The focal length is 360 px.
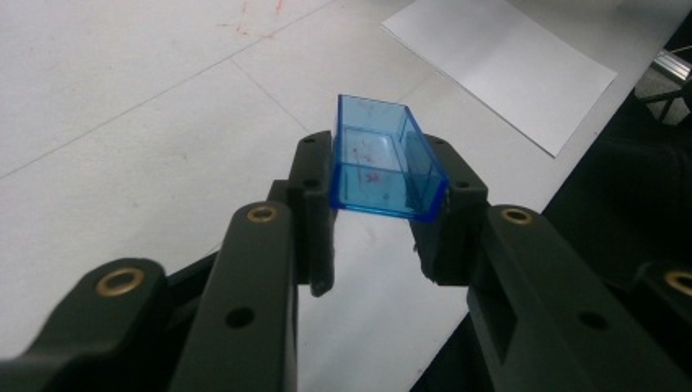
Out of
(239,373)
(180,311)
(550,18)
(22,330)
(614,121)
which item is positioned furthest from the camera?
(550,18)

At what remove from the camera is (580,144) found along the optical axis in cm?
23.3

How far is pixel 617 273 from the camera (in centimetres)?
20.8

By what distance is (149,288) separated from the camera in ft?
0.198

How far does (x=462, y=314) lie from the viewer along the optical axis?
17.2cm

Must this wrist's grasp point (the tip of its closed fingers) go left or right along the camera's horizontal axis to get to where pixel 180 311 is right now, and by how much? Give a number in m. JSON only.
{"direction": "left", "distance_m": 0.038}

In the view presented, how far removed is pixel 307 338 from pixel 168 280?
96 millimetres

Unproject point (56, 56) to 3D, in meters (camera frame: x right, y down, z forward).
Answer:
(-0.164, -0.079, 0.199)

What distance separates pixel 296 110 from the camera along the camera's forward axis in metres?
0.209

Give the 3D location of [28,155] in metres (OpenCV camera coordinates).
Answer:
(-0.155, -0.020, 0.171)

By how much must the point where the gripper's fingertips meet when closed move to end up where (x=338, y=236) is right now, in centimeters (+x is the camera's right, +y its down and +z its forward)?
(-0.9, 2.5, 7.2)

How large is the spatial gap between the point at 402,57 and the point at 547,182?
0.123 meters

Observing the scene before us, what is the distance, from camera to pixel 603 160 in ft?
0.763

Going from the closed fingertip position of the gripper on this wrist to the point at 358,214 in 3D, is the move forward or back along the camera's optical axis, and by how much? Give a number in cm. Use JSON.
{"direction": "forward", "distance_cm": 8.0}

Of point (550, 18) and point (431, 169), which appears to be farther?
point (550, 18)

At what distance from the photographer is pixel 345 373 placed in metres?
0.153

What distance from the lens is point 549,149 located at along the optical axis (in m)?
0.226

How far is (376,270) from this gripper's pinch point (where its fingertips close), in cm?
8.0

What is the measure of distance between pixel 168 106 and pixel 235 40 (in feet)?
0.211

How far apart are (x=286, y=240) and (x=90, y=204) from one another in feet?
0.474

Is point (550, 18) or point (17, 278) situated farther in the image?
point (550, 18)

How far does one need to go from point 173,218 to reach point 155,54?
0.108 metres

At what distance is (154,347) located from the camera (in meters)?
0.060

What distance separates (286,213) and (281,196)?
0.034ft

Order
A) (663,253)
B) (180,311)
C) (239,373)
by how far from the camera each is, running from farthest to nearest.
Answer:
(663,253) > (180,311) > (239,373)

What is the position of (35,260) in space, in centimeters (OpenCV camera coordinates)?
(-13.5, 2.8, 15.2)

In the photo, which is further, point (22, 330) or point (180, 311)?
point (22, 330)
